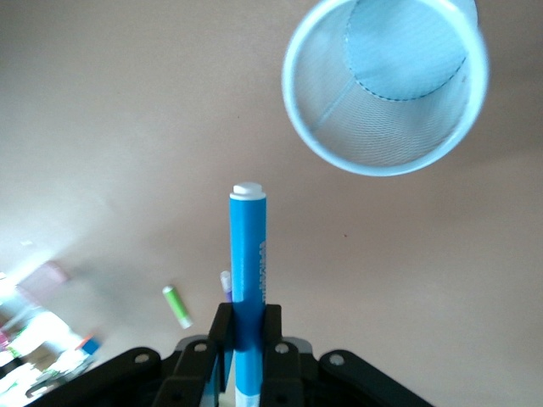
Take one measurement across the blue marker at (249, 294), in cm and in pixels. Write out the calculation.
Physical size ~ 1.4 cm
Opposite edges: (232, 294), (265, 294)
Size in pixels = 265 - 232 = 33 px
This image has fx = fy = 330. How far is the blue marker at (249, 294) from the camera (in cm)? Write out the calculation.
Depth = focal length * physical size / size in pixels = 330 * 1.4 / 33 = 14.0 cm
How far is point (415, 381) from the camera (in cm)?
46.6
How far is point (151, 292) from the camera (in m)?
0.725
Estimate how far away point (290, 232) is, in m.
0.385
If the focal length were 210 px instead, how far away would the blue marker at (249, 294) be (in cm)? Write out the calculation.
Depth = focal length * physical size / size in pixels = 210 * 1.4 / 33 = 8.9 cm
